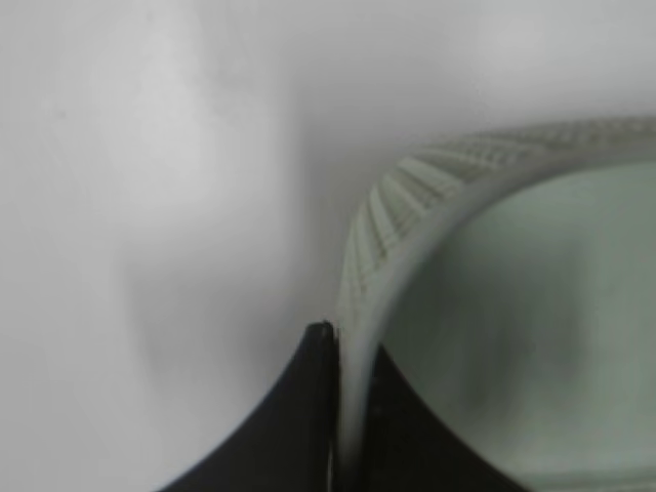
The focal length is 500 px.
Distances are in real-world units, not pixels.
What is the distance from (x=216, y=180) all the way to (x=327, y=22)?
5.5 cm

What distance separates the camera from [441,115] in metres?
0.150

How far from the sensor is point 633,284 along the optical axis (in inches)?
5.98

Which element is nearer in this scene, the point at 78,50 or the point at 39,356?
the point at 78,50

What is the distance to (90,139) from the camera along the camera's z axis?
0.144 meters

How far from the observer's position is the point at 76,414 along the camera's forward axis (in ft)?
0.558

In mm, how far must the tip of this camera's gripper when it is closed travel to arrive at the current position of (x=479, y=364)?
57

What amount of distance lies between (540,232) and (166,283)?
0.374 ft

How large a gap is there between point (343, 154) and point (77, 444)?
13.4 cm

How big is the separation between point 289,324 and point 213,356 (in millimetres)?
27

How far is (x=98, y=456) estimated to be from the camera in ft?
0.576

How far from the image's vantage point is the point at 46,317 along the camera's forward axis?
0.522 ft

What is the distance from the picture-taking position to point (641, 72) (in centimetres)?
15.0

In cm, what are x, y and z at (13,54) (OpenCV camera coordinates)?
(-8.5, -4.8, 13.6)

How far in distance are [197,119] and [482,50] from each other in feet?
0.276

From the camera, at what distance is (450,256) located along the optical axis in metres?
0.145

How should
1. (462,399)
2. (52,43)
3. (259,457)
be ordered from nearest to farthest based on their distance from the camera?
(259,457), (52,43), (462,399)

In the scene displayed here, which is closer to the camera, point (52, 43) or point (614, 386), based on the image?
point (52, 43)

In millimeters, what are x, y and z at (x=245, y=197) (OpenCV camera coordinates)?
(-26, -10, 153)

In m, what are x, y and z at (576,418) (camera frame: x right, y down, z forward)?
(0.080, 0.061, 0.165)

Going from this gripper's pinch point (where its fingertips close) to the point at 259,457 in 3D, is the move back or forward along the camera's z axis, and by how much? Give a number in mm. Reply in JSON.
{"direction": "back", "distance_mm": 52}

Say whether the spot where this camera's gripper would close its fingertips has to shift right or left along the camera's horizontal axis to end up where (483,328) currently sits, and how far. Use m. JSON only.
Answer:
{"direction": "right", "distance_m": 0.044}

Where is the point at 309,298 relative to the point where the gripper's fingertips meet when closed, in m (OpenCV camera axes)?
(-0.009, -0.011, 0.044)

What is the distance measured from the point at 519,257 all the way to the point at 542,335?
0.090 feet

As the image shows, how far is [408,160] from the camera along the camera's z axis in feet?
0.500

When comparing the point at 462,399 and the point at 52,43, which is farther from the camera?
the point at 462,399

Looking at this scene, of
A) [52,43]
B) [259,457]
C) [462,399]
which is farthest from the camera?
[462,399]
